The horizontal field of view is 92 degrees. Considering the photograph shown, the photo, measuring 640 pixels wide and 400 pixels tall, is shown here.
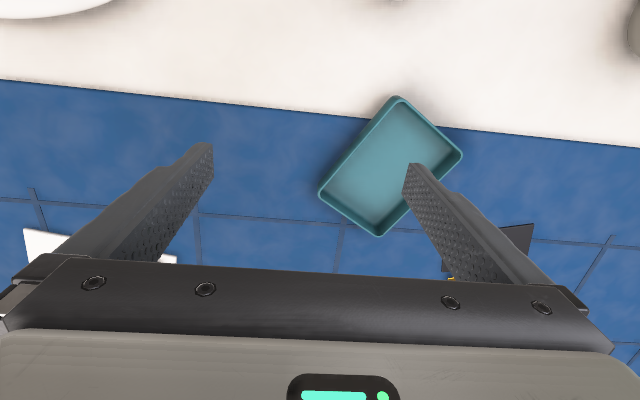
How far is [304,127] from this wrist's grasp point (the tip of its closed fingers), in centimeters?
17.5

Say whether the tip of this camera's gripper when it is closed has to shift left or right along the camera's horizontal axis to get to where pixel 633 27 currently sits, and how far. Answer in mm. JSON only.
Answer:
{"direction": "right", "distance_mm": 340}

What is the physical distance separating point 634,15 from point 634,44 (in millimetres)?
29

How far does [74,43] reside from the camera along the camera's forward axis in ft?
1.068

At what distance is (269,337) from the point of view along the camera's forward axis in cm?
6.3

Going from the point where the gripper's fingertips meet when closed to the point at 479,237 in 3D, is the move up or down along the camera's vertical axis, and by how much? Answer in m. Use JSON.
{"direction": "down", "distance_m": 0.036}

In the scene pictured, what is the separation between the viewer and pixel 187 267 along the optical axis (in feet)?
0.249

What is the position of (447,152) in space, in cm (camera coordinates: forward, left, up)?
(38.5, -16.0, 5.9)

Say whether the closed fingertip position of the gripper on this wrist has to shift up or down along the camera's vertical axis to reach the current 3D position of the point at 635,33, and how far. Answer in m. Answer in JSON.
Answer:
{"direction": "up", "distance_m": 0.157}

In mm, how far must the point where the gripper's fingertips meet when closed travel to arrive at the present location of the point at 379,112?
180

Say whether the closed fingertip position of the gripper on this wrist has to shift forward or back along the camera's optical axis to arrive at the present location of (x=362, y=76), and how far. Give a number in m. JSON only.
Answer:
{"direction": "forward", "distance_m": 0.144}

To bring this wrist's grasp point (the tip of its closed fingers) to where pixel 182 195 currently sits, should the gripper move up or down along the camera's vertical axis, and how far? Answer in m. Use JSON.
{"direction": "down", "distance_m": 0.018}

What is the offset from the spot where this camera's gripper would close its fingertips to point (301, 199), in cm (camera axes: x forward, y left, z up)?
(20.5, 1.9, -2.0)

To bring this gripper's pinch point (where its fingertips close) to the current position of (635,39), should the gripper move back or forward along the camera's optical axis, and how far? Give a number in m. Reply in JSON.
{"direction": "forward", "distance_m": 0.123}

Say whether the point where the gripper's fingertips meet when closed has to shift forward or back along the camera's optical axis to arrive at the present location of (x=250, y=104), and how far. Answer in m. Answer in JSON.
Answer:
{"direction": "forward", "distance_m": 0.153}

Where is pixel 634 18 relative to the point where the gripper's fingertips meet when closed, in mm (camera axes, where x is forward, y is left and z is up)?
(118, -338, 172)

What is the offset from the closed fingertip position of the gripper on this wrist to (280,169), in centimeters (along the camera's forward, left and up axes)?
(18.4, 4.5, 1.9)

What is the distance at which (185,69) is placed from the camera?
0.341 meters
